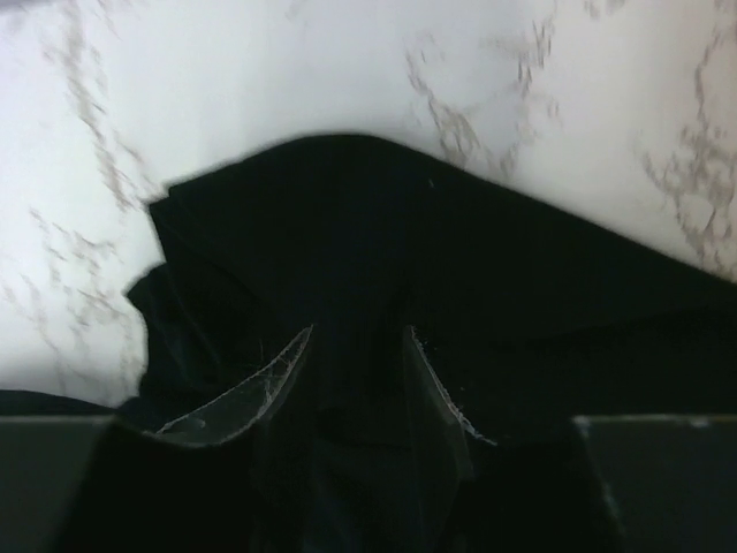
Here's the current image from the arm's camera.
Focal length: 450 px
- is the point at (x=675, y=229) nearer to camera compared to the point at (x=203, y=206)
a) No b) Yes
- b
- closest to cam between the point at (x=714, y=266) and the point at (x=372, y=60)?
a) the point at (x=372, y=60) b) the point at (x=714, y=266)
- b
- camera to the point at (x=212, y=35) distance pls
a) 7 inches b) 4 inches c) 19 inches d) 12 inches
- a
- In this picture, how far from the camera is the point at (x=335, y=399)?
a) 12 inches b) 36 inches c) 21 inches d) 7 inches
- d
